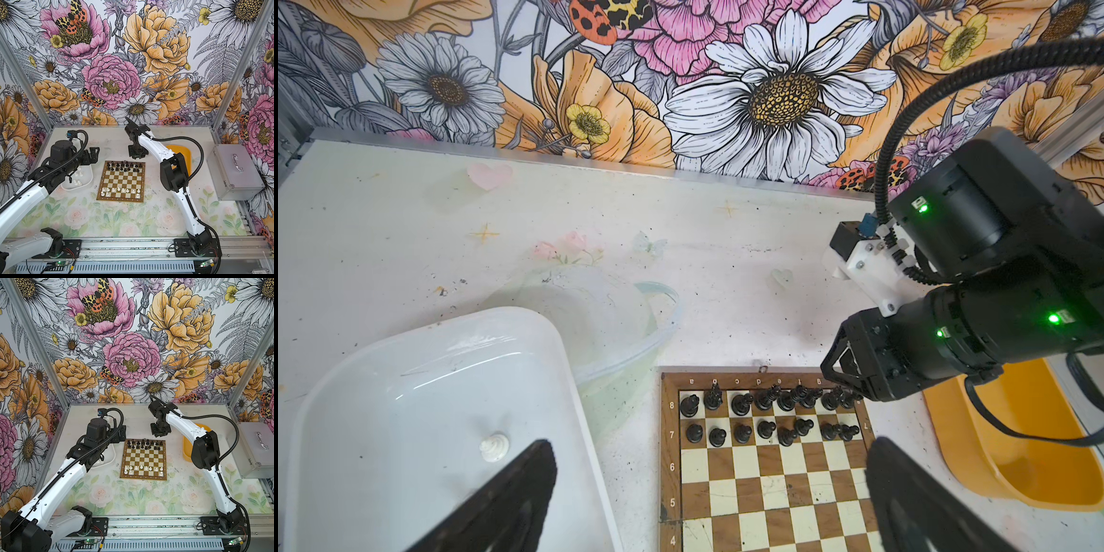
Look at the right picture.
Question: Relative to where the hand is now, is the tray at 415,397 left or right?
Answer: Left

